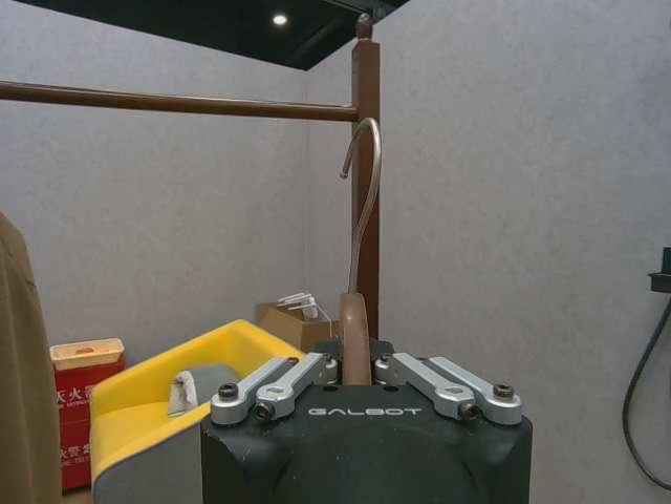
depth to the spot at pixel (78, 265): 1.4 meters
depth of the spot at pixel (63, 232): 1.4 meters
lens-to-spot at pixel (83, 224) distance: 1.4 meters
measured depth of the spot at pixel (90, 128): 1.4 meters
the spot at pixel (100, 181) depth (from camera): 1.4 meters
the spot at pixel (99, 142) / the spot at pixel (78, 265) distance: 0.4 meters
